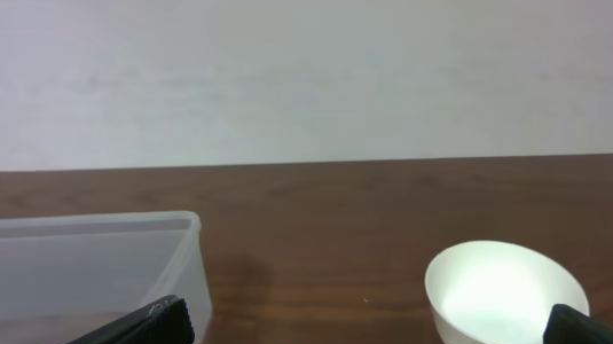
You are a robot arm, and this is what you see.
Q: In the left-right direction, how far is the white bowl at (496,283) from the fingers, in millimeters?
A: 121 mm right
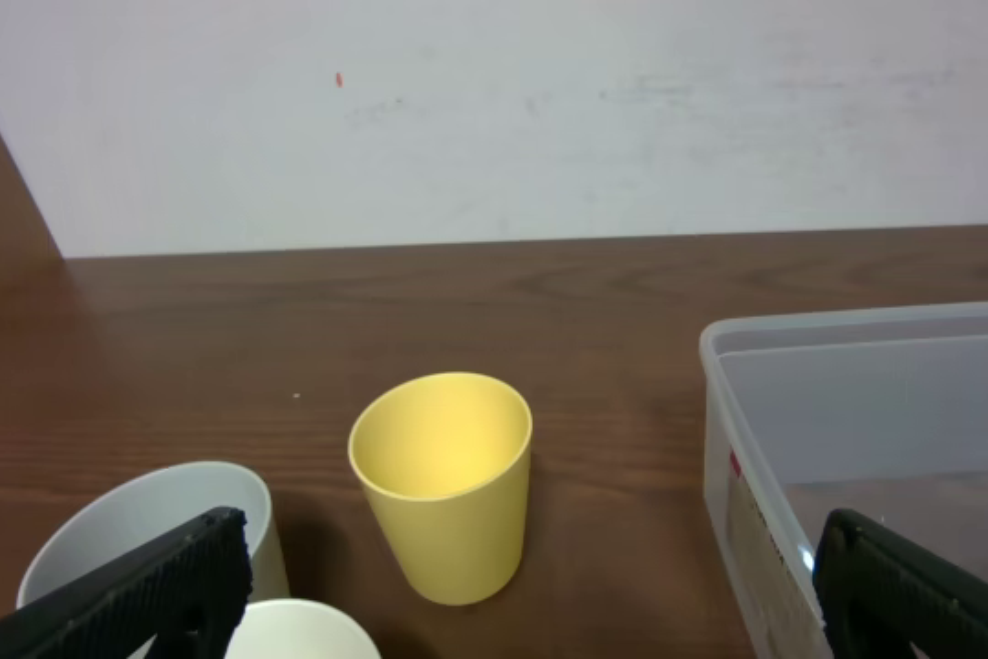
Q: In the left-right direction, how far is the container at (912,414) from the fingers, in millimeters?
A: 197 mm right
